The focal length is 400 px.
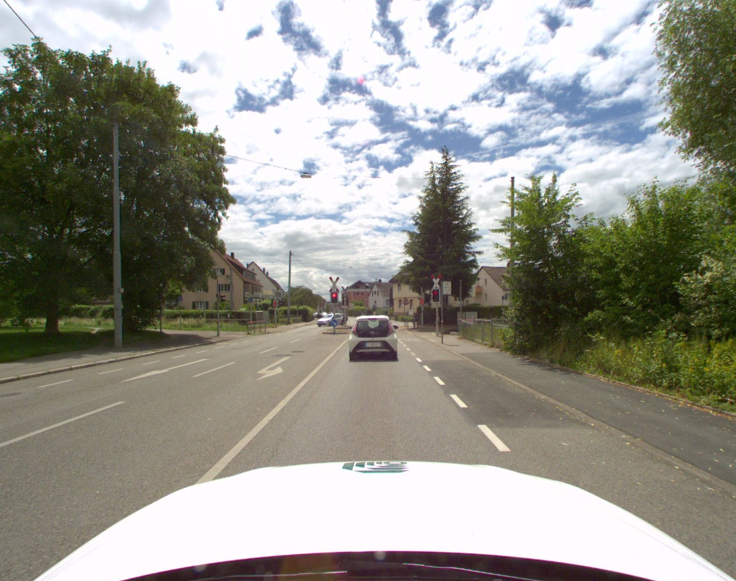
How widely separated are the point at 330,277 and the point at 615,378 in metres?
24.3

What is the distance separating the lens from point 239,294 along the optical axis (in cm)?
6805

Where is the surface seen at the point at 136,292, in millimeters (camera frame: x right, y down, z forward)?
(-11565, 153, 19839)

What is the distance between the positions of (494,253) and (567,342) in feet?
14.4

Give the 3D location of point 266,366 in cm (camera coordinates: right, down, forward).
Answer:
(-304, 225, 1176)

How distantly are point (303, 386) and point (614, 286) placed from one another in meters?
7.94

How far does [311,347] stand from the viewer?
1823 centimetres

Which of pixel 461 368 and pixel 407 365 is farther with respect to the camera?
pixel 407 365

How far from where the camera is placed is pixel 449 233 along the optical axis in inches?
1649

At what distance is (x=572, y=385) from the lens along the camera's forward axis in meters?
7.69

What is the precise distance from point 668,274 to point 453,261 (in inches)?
1222

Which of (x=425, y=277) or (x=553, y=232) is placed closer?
(x=553, y=232)

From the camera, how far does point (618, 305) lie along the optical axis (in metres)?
10.6

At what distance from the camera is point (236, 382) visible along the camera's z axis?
891 cm

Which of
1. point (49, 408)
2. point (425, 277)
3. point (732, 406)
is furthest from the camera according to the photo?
point (425, 277)

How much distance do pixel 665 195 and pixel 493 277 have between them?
67.0 metres

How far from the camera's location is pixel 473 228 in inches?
1667

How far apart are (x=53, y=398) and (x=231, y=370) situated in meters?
4.08

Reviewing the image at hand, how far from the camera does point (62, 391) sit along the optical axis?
8312 mm

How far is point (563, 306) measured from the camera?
12498 mm

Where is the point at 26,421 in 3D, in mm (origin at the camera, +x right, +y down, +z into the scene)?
(-5118, 1947, 5867)

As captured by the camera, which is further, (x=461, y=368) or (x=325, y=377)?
(x=461, y=368)

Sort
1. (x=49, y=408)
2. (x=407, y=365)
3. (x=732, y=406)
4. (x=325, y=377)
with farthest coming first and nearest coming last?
(x=407, y=365) > (x=325, y=377) > (x=49, y=408) > (x=732, y=406)
